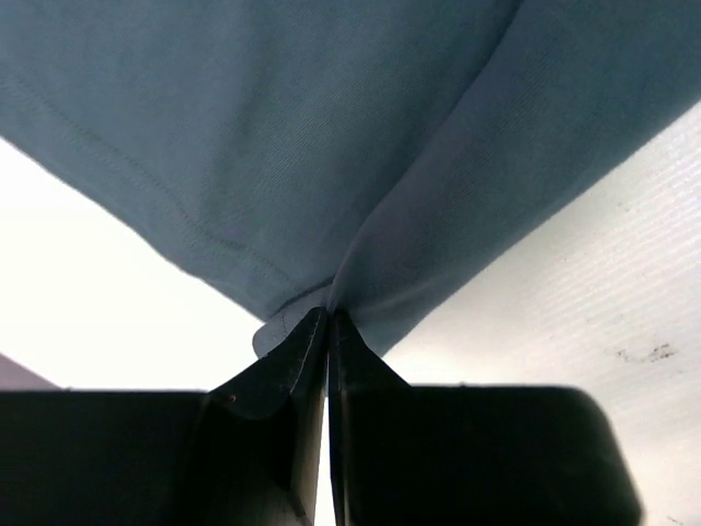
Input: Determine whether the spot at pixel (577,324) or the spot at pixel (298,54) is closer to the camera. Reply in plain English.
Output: Should be the spot at pixel (298,54).
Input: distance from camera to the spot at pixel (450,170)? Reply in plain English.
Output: Roughly 120 millimetres from the viewpoint.
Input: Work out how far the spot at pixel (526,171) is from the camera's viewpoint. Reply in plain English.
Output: Somewhere near 114 millimetres.
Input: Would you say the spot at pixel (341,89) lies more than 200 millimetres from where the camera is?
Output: no
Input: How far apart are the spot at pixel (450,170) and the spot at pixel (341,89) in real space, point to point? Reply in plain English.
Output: approx 38 millimetres
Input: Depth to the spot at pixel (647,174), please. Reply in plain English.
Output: Somewhere near 113 millimetres.
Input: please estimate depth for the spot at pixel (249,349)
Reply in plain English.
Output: About 206 millimetres.
